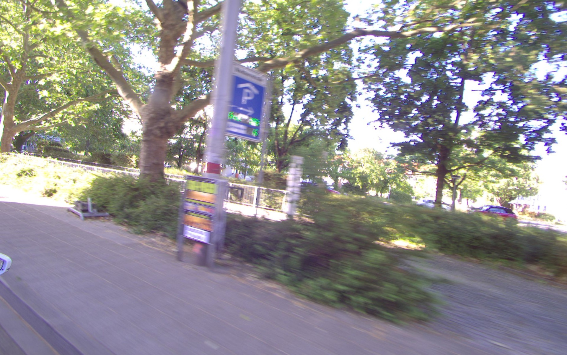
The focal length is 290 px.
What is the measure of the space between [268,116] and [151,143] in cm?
301

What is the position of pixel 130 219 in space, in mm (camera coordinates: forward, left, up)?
(6312, 3347, -712)

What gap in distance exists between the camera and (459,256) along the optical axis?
8022 millimetres

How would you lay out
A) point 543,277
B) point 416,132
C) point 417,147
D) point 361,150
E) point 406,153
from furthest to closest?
point 361,150, point 406,153, point 417,147, point 416,132, point 543,277

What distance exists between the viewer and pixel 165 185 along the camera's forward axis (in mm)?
7162

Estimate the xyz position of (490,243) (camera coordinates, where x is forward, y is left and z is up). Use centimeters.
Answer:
(739, -522, -140)

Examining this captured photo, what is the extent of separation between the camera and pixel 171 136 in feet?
24.9

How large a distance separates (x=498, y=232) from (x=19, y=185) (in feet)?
49.1

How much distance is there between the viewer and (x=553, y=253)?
6.72 m

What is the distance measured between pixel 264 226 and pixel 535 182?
63.7m

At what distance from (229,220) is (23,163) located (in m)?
11.8

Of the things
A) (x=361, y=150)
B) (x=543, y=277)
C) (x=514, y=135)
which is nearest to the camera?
(x=543, y=277)

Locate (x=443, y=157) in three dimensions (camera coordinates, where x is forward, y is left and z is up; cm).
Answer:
(1296, -703, 121)

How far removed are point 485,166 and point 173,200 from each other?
23130mm

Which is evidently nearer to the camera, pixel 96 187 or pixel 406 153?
pixel 96 187

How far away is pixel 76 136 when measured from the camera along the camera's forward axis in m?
24.4

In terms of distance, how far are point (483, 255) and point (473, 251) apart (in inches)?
10.0

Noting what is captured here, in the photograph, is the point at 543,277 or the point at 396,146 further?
the point at 396,146

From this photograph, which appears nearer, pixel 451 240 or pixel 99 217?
pixel 99 217

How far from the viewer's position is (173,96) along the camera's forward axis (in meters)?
8.44

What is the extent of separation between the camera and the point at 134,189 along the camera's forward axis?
6.81m

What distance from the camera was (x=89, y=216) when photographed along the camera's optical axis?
6429 millimetres

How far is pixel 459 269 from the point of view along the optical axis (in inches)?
260
